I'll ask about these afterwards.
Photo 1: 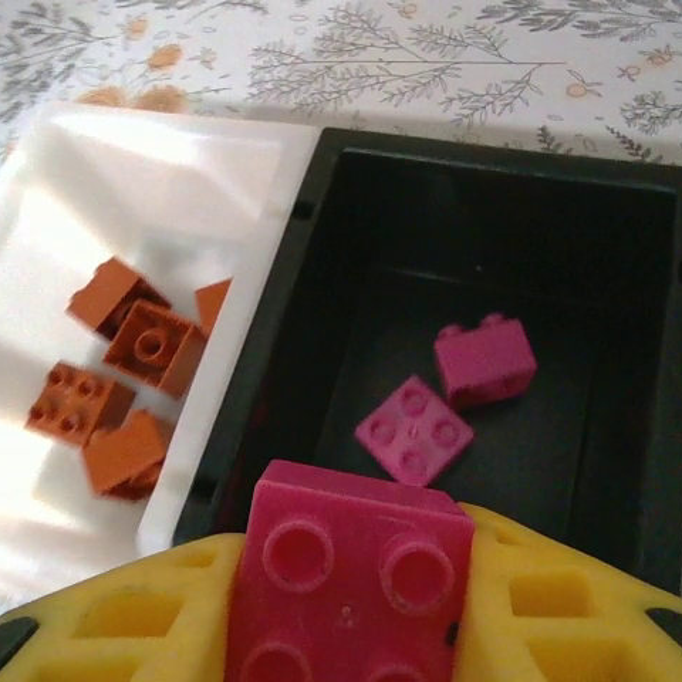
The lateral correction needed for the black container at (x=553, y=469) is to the right.
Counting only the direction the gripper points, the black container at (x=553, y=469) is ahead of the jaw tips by 0.10 m.
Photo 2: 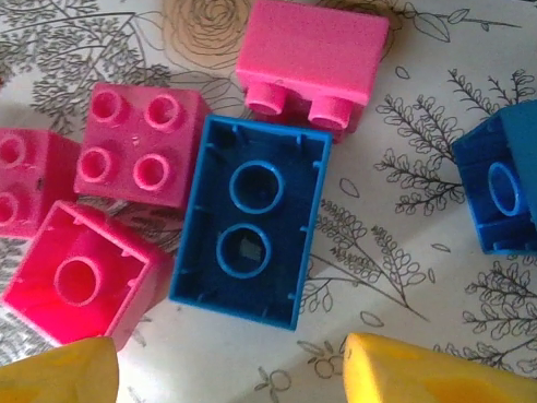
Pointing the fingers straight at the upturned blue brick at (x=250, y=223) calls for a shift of 0.01 m right and 0.02 m up.
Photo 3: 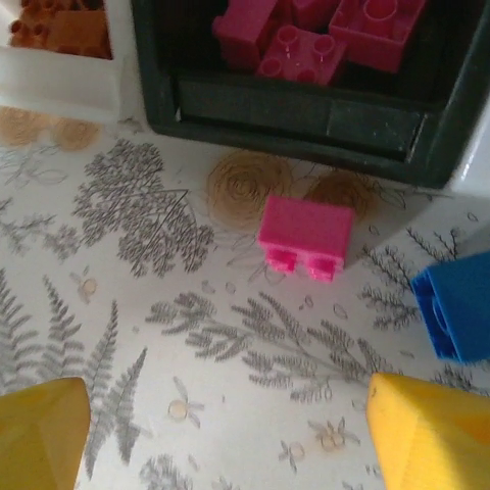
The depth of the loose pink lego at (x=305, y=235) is 0.14 m.
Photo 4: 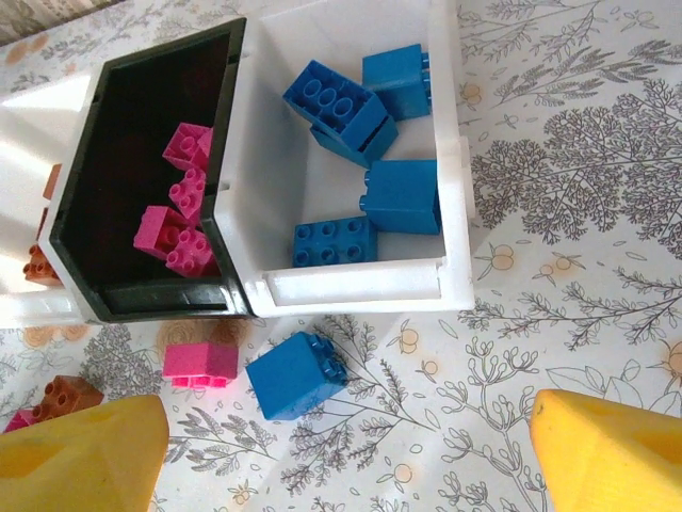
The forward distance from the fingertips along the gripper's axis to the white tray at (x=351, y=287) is 0.12 m.
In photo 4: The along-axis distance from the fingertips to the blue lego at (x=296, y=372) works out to 0.10 m.
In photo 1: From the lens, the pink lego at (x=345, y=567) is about 0.07 m away.
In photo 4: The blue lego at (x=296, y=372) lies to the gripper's left.
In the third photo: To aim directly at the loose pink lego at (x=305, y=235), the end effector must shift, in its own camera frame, up.
